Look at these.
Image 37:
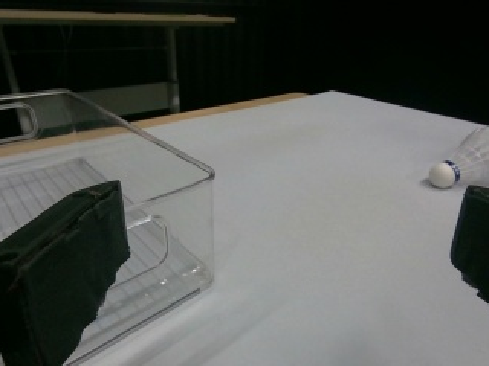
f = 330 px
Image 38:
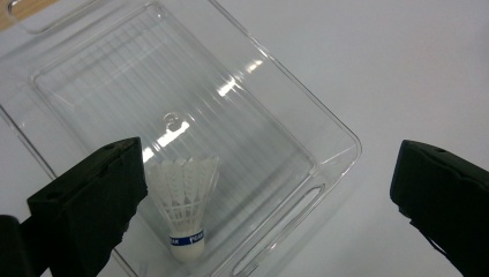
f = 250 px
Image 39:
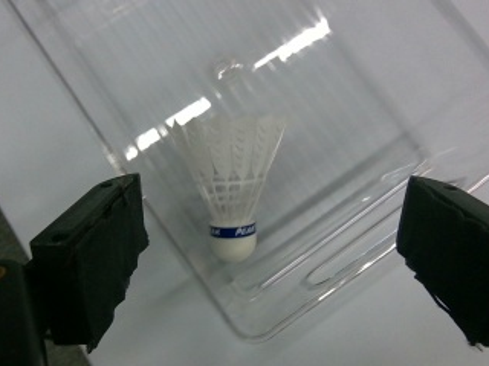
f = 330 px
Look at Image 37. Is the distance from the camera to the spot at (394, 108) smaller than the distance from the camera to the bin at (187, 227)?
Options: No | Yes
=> No
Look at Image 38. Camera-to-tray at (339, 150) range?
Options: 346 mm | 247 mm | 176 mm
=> 247 mm
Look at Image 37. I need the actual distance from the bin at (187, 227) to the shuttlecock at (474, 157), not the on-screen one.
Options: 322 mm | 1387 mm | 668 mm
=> 322 mm
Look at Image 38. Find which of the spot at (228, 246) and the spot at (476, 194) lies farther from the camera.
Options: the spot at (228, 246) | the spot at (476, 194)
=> the spot at (228, 246)
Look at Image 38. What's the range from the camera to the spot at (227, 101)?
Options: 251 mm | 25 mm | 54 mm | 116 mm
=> 251 mm
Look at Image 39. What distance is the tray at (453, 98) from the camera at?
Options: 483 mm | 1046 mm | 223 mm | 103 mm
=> 223 mm
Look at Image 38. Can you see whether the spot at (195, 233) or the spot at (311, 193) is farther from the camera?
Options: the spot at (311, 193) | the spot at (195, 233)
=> the spot at (311, 193)
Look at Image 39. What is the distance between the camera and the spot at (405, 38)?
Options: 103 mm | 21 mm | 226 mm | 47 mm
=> 226 mm
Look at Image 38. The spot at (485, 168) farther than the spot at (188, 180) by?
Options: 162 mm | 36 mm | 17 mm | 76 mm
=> 36 mm
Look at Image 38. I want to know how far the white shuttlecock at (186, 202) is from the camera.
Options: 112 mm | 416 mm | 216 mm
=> 216 mm
